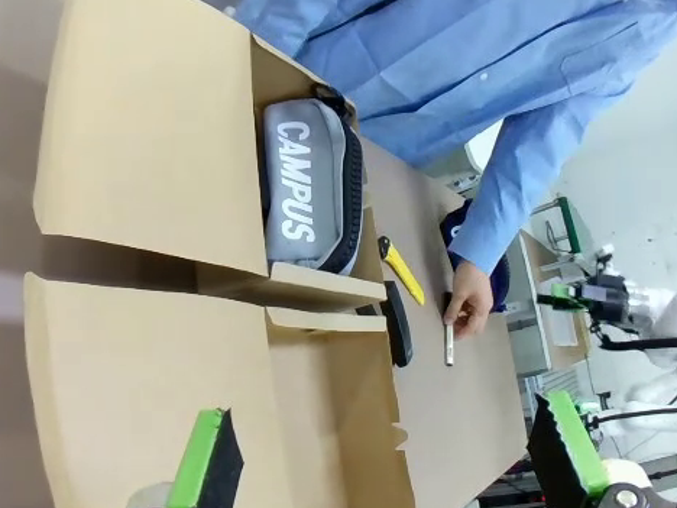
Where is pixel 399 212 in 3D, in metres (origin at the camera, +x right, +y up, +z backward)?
(0.099, 0.068, -0.840)

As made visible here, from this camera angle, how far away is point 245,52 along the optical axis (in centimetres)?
44.4

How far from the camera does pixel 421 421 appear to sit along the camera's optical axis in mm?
716

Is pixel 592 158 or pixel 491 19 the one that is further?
pixel 592 158

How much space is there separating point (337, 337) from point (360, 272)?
7.6 centimetres

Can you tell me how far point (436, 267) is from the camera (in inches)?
35.44

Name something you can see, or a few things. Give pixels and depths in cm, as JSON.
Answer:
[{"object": "grey pouch", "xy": [304, 187], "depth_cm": 46.0}]

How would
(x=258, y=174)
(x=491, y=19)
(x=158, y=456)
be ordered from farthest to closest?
(x=491, y=19)
(x=258, y=174)
(x=158, y=456)

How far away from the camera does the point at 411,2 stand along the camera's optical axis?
0.660 meters

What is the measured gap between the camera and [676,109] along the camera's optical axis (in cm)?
280.5

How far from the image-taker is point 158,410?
26.4 centimetres

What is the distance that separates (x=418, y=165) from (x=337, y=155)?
458 mm

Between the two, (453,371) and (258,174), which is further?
(453,371)

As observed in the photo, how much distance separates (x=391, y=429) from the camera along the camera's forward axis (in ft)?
1.678

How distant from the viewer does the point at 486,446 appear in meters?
0.896

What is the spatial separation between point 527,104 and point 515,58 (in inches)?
3.35

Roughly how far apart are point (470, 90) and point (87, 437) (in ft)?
2.306

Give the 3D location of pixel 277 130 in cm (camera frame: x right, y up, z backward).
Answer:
(-5.5, 11.0, -45.8)
